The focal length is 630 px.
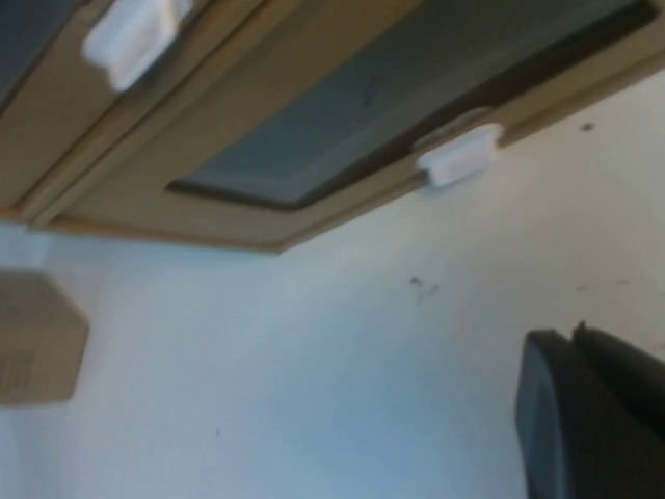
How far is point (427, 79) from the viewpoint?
0.712 ft

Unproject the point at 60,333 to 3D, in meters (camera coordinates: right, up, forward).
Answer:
(-0.228, -0.067, 0.549)

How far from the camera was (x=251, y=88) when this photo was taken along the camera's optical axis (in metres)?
0.200

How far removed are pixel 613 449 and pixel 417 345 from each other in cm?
23.4

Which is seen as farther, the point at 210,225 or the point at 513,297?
the point at 210,225

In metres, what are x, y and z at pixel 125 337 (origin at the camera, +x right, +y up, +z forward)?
(-0.171, -0.070, 0.541)

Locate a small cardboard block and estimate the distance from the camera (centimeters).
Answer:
(36, 333), 52.9 centimeters

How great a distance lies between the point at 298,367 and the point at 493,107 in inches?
7.62

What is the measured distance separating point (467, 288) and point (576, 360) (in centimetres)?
19.2

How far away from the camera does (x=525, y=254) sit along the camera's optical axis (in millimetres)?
271

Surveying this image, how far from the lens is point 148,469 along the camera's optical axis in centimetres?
48.6

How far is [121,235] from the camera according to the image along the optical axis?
1.037ft

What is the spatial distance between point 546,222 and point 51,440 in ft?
1.839

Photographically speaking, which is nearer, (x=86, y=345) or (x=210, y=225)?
(x=210, y=225)

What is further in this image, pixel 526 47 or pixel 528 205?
pixel 528 205

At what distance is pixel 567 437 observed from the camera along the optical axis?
0.081 m

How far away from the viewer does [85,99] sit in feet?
0.650

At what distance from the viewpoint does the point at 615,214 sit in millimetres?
244
